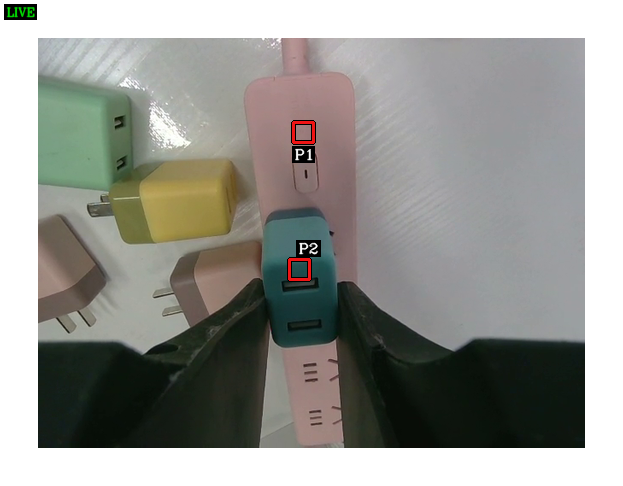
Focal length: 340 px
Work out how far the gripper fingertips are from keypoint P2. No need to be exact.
0.04 m.

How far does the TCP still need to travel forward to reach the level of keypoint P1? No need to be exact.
0.04 m.

